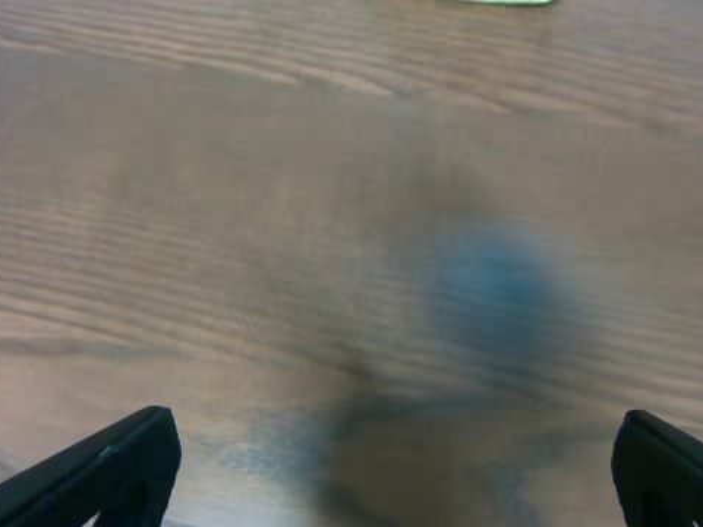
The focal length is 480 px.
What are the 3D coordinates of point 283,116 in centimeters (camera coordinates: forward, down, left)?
(29.5, -9.0, 4.1)

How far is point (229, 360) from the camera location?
0.747 ft

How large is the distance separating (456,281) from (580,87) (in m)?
0.17

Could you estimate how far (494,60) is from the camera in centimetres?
31.1

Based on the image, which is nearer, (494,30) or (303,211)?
(303,211)

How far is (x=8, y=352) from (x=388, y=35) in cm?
28.6

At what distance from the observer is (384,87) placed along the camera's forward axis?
0.30 meters

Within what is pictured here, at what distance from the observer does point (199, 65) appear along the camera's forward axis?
318mm

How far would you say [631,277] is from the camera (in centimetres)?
23.6

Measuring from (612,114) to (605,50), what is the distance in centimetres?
6.1

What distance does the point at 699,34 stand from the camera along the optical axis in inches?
12.55

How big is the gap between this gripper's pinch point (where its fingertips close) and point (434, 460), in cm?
12.3

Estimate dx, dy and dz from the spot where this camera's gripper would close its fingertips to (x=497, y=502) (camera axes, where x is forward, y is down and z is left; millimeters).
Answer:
(99, 67, -54)

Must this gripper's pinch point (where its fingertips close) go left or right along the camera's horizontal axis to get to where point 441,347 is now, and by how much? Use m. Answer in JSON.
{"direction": "right", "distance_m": 0.036}

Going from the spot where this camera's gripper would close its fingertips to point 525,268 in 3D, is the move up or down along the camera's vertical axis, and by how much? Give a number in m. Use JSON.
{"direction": "up", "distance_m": 0.031}

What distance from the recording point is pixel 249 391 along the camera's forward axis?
22.0cm

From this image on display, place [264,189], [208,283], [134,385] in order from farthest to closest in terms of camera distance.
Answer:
[264,189]
[208,283]
[134,385]

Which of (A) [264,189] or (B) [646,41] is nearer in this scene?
(A) [264,189]

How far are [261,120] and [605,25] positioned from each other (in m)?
0.25

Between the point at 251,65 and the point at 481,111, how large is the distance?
0.499ft

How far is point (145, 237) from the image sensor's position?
0.26m

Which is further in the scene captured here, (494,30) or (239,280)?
(494,30)

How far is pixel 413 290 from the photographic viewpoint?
239mm

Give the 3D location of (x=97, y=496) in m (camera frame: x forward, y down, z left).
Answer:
(0.075, 0.036, 0.038)

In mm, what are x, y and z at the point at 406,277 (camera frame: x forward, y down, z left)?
(242, 7, -28)

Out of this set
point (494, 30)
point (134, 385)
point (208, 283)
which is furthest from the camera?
point (494, 30)

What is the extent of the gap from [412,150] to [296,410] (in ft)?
0.52
